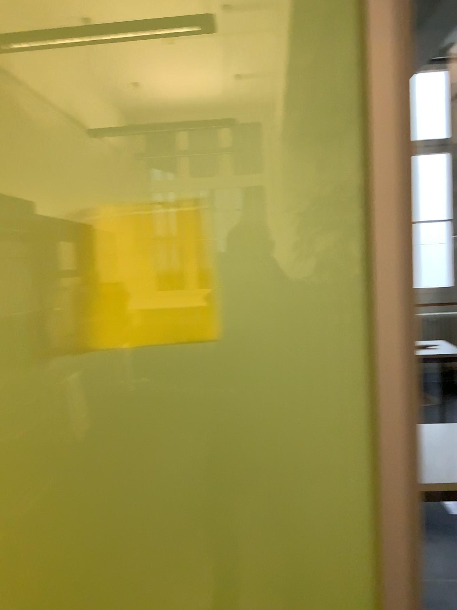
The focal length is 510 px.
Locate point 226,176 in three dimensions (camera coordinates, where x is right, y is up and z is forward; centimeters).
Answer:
(0, 19, 78)

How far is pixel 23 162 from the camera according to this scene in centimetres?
80

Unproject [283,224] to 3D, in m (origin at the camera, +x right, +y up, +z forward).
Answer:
(0.09, 0.11, 0.78)

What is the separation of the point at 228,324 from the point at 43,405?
335mm

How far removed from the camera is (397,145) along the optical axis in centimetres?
73

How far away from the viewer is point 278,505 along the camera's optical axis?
0.81m

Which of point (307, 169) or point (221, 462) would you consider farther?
point (221, 462)

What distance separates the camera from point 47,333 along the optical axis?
0.82 m

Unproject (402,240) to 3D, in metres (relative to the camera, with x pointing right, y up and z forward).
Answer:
(0.26, 0.08, 0.74)

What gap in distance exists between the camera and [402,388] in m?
0.75

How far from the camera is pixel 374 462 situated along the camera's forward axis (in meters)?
0.79

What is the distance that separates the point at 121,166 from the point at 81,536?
609 mm

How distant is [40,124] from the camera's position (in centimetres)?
79

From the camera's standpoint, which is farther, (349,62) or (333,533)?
(333,533)

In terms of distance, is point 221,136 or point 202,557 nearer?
point 221,136

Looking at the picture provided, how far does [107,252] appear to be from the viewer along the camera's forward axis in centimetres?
81

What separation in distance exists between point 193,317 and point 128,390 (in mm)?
160

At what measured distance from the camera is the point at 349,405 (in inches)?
30.9

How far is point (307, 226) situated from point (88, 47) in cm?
43

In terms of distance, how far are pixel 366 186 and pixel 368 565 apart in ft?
1.96

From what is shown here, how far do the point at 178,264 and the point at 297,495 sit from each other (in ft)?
1.36
